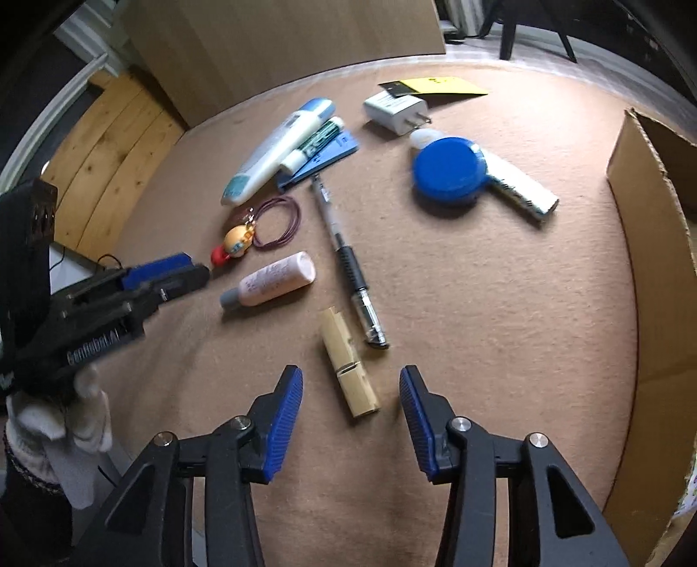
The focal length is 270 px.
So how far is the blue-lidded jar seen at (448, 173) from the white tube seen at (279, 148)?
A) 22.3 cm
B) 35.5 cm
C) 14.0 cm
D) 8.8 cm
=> C
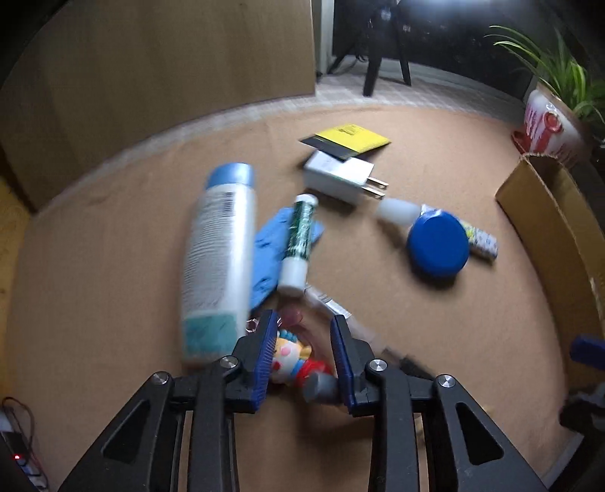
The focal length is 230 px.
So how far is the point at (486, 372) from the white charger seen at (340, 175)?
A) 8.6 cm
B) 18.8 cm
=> B
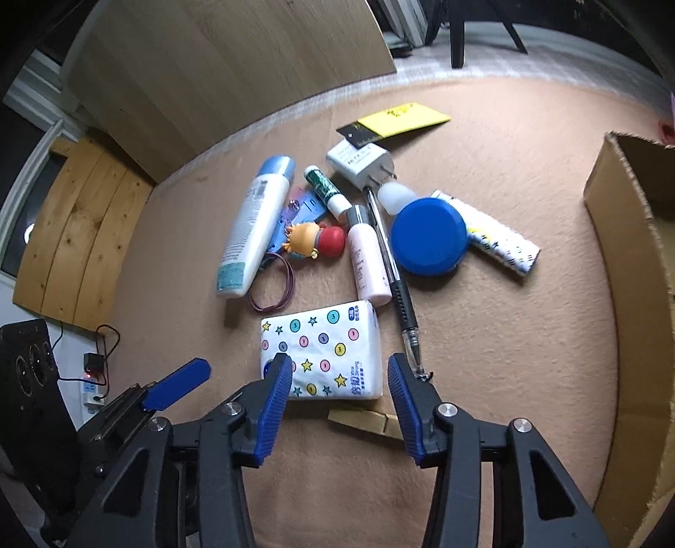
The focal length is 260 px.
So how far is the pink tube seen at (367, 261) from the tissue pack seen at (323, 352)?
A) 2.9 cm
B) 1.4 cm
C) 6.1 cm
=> C
